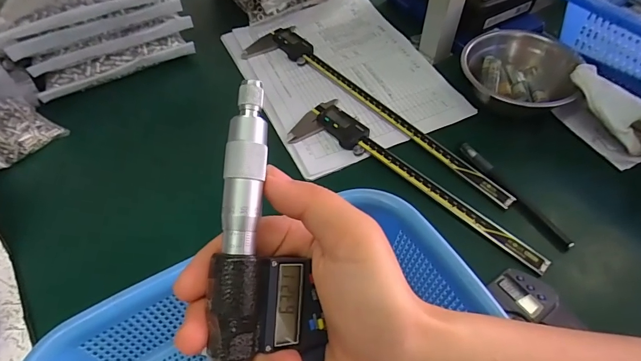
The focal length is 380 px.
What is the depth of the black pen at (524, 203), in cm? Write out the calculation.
Edges: (460, 145), (572, 247)
True span across the line of sight ≈ 15.2 cm
Span in pixels = √((572 − 460)² + (247 − 145)²) = 151 px
Depth = focal length × true span ÷ span in pixels = 380 × 15.2 ÷ 151 = 38.3 cm
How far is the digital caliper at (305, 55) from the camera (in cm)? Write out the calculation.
Edges: (250, 45), (516, 198)
True span across the line of sight ≈ 37.0 cm
Span in pixels = √((516 − 250)² + (198 − 45)²) = 307 px
Depth = focal length × true span ÷ span in pixels = 380 × 37.0 ÷ 307 = 45.8 cm
